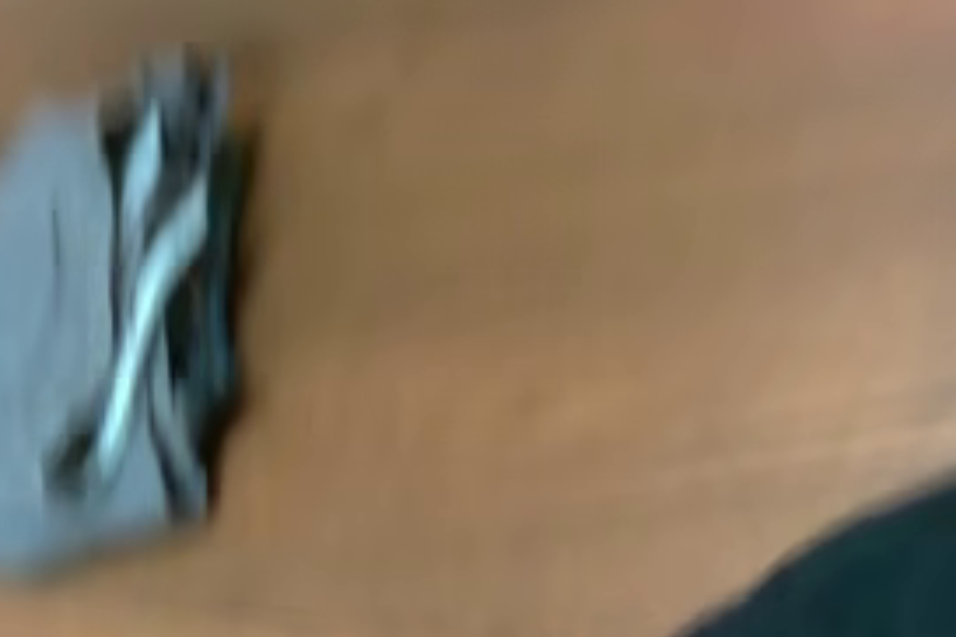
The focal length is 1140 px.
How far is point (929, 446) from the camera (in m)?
0.401
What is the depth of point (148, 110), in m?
0.646
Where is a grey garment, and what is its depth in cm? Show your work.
Location: (47, 453)
Opposite edges: (13, 573), (191, 65)
Apparent size = √((191 - 13)² + (573 - 65)²) = 538 px
Real size ≈ 32.4 cm
Depth = focal length · real size / apparent size = 1140 · 32.4 / 538 = 68.7 cm
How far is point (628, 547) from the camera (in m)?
0.462
